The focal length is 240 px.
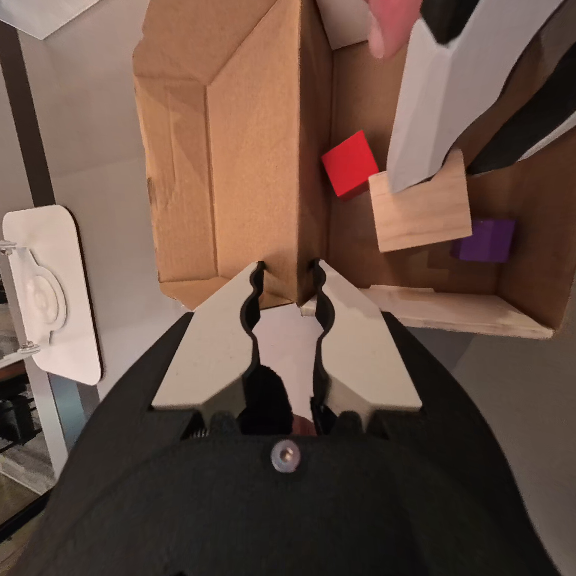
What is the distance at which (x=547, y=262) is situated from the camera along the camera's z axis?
100 millimetres

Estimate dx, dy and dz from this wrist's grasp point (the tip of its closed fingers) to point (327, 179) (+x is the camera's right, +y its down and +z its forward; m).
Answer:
(0.025, -0.054, 0.003)

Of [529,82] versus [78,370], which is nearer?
[529,82]

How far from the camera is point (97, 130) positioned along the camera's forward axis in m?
0.24

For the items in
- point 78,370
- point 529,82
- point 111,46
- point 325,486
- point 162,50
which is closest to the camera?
point 325,486

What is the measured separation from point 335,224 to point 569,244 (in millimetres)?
109

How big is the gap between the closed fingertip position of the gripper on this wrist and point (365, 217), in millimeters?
60

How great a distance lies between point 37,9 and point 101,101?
0.08m

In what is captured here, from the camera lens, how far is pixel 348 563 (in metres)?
0.04

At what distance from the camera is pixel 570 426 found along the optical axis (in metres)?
0.14

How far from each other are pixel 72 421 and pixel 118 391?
440 mm

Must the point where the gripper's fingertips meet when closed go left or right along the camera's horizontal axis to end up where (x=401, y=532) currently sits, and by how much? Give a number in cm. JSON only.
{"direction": "right", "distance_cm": 1.9}

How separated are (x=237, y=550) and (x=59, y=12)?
0.39 metres

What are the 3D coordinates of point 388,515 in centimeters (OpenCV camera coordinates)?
(1.7, 3.9, 4.1)

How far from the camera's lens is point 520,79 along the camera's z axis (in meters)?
0.12

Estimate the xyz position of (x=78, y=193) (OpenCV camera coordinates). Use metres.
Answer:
(-0.230, -0.103, 0.266)

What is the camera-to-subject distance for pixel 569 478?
5.59 inches

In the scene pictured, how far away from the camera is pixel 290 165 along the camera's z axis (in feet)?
0.42

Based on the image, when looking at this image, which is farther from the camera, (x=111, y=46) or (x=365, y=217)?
(x=111, y=46)

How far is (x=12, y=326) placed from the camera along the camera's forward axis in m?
2.05

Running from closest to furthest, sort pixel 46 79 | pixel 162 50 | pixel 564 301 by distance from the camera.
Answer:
pixel 564 301, pixel 162 50, pixel 46 79

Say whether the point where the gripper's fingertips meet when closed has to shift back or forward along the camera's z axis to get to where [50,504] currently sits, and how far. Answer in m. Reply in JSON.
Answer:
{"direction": "back", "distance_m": 0.106}

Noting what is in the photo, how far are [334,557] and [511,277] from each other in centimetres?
14.5

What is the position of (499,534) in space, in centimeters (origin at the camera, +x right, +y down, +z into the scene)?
(3.6, 4.2, 4.1)

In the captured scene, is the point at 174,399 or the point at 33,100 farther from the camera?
the point at 33,100

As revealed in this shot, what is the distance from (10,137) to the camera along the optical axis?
0.29 metres

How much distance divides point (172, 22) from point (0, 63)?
32.2cm
